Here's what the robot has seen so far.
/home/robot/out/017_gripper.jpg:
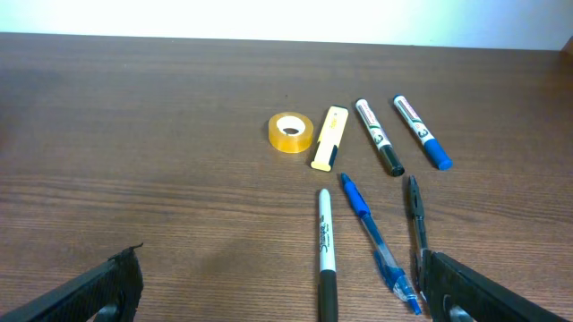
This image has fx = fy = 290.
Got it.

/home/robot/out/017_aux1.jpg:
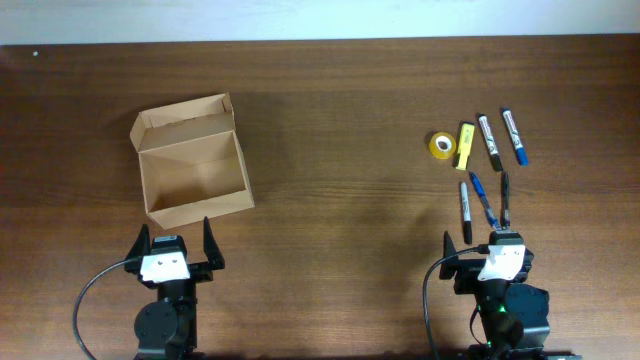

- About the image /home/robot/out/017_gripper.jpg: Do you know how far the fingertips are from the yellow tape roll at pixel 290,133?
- 27.3 cm
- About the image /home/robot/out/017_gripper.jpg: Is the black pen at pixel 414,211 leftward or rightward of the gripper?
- right
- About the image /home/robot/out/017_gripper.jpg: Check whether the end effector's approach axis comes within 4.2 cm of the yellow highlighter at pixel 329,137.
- no
